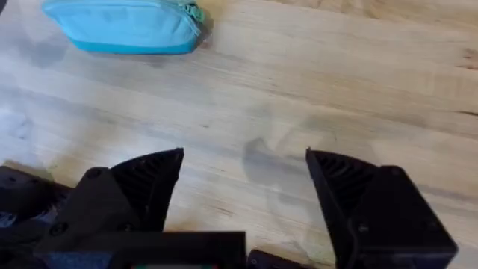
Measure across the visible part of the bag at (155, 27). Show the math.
True span ≈ 23.0 cm
Endpoints: (60, 27), (210, 27)
Apparent span = 210 - 60 = 150 px
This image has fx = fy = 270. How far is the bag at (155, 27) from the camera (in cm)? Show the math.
Depth = focal length · true span / apparent span = 270 · 23.0 / 150 = 41.4 cm
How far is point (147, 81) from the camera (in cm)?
46.0
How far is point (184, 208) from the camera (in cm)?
45.4
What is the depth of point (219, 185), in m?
0.44
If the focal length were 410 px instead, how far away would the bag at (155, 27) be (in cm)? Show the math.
Depth = focal length · true span / apparent span = 410 · 23.0 / 150 = 62.9 cm
